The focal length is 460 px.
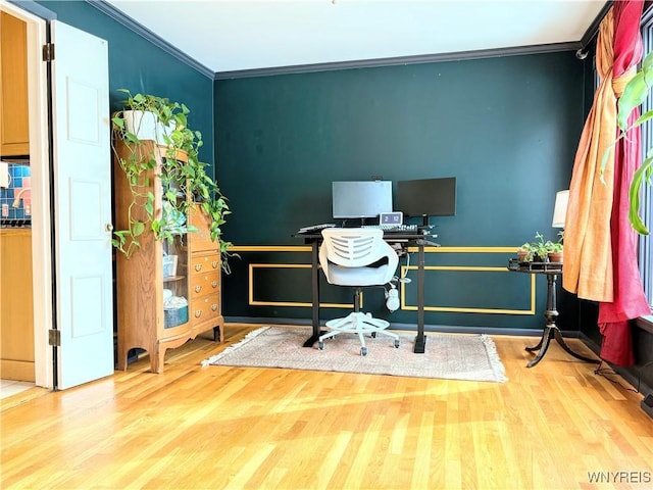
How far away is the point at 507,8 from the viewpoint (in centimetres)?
344

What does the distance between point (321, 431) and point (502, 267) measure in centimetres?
270

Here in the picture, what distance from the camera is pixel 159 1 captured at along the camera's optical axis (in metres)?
3.35

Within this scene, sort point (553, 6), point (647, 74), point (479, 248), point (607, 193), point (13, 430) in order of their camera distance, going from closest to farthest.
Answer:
point (647, 74) < point (13, 430) < point (607, 193) < point (553, 6) < point (479, 248)

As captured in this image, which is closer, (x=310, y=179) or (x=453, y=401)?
(x=453, y=401)

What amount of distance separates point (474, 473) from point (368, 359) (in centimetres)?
162

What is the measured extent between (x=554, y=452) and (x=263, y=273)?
10.9ft

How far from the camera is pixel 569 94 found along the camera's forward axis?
412cm

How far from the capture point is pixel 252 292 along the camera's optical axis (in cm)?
483

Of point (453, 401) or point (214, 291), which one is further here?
point (214, 291)

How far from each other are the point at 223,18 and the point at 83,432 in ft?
9.91

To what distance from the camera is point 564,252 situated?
320 cm

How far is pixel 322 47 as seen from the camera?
419 cm

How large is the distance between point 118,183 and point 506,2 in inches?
121

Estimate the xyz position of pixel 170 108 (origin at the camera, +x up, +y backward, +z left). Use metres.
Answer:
(0.99, -3.37, 1.13)

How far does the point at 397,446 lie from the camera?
2.04 metres

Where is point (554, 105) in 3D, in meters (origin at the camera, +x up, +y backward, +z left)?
(1.25, -4.16, -2.04)

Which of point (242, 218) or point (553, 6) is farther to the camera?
point (242, 218)

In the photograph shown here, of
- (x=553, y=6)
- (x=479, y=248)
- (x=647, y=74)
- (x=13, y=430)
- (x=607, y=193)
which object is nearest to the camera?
(x=647, y=74)

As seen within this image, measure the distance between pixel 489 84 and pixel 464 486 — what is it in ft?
12.0

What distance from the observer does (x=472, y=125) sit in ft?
14.2

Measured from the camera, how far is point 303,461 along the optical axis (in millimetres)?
1906

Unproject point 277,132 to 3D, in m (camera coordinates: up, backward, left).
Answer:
(1.16, -4.76, 0.51)
